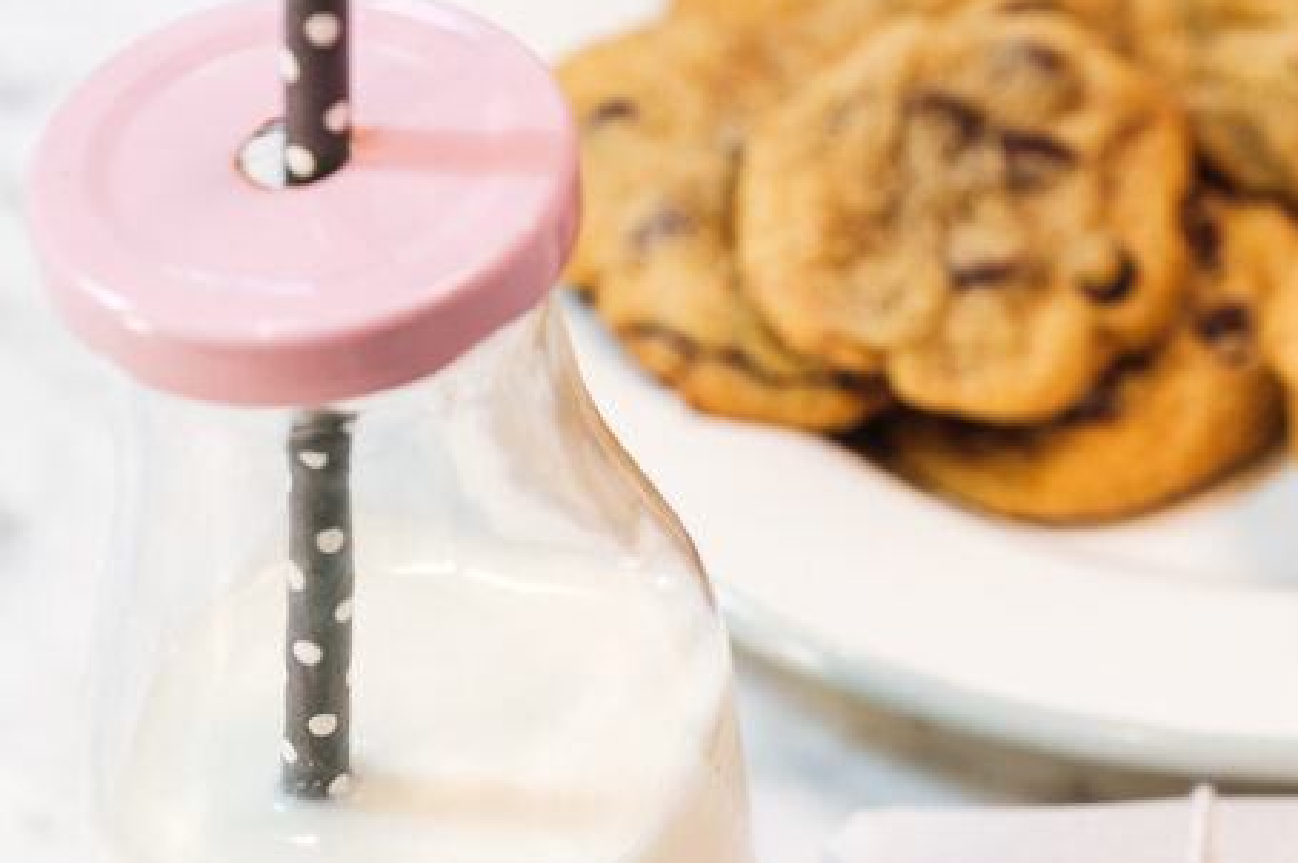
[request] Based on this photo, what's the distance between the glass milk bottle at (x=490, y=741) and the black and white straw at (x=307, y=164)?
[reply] Approx. 2.7 inches.
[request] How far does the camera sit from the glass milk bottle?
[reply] Approx. 16.8 inches.
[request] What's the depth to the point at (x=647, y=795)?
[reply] Approx. 16.9 inches.
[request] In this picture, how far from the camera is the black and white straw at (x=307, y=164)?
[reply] Approx. 15.0 inches.
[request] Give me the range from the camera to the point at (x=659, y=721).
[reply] Approx. 17.0 inches.
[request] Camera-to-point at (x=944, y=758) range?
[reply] Approx. 21.8 inches.
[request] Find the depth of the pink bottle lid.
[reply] Approx. 14.9 inches.
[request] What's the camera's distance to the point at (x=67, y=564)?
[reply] Approx. 22.9 inches.
